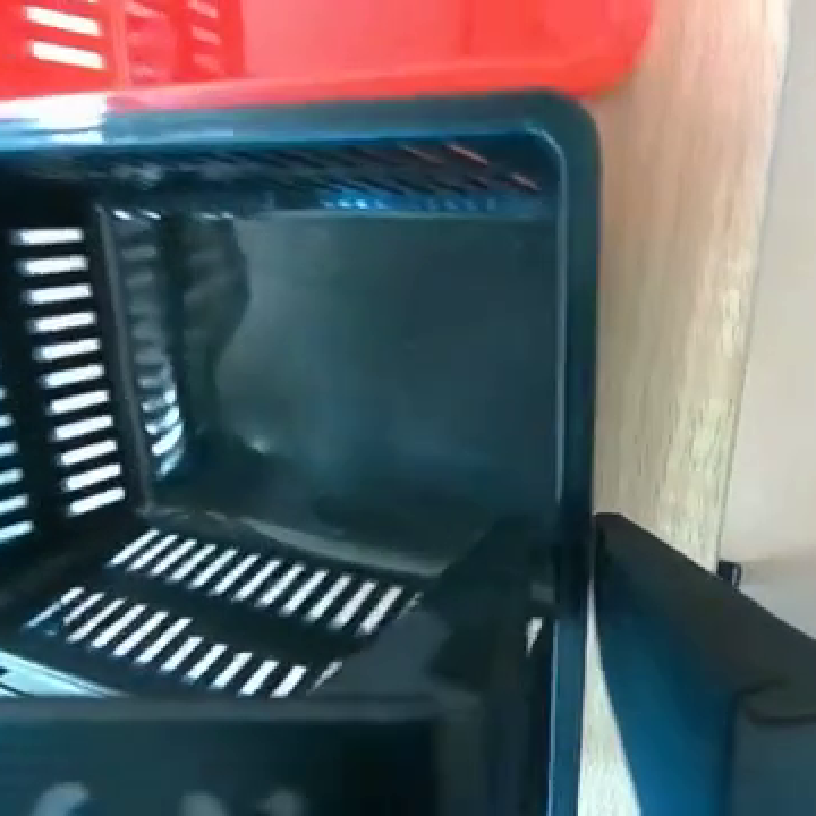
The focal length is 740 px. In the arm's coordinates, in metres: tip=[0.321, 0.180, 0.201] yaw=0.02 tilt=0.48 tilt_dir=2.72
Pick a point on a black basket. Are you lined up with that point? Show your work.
Black basket: pixel (216, 361)
Spot straight below the gripper: (656, 464)
Error right in the picture ≈ -0.126 m
Error up in the picture ≈ 0.020 m
Picture right, in the arm's axes = (cos(yaw), sin(yaw)) = (cos(0.02), sin(0.02)) = (1.000, 0.020)
Picture up, in the arm's axes = (-sin(yaw), cos(yaw)) = (-0.020, 1.000)
Move = error right × picture right + error up × picture up = -0.126 × (1.000, 0.020) + 0.020 × (-0.020, 1.000) = (-0.126, 0.017) m
Target = tip + move = (0.321, 0.180) + (-0.126, 0.017) = (0.195, 0.197) m
Distance to move = √((-0.126)² + 0.017²) = 0.127 m
Lined up (within 0.02 m)? 0.127 ≥ 0.02, so no
